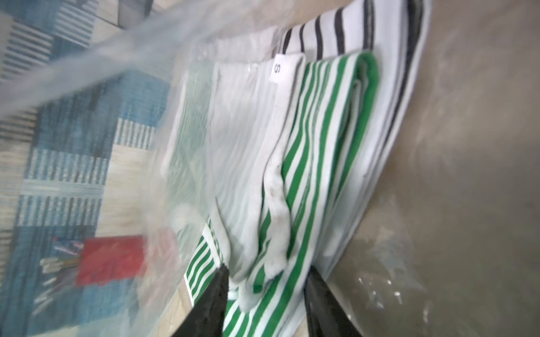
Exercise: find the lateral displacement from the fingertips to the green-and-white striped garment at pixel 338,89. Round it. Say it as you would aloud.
Right: three centimetres.
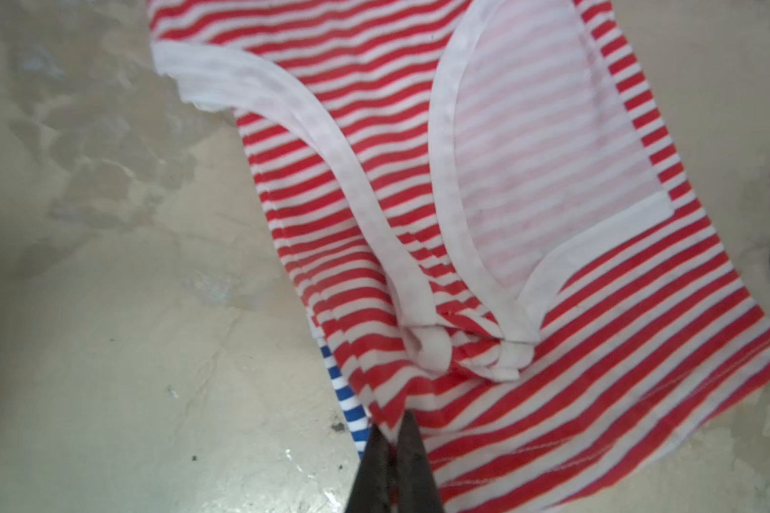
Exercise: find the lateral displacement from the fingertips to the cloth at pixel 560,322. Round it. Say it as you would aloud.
Right: eight centimetres.
